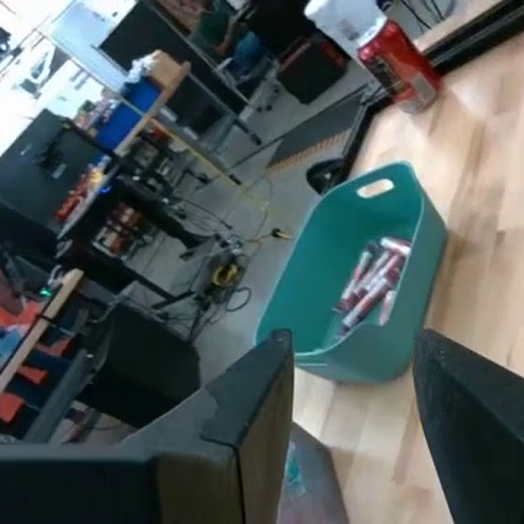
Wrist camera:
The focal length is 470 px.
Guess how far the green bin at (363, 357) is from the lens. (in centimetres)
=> 36.9 centimetres
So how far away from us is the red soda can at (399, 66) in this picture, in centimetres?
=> 61.0 centimetres
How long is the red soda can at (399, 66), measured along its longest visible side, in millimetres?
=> 127 millimetres
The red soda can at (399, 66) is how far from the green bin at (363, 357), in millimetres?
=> 417 millimetres
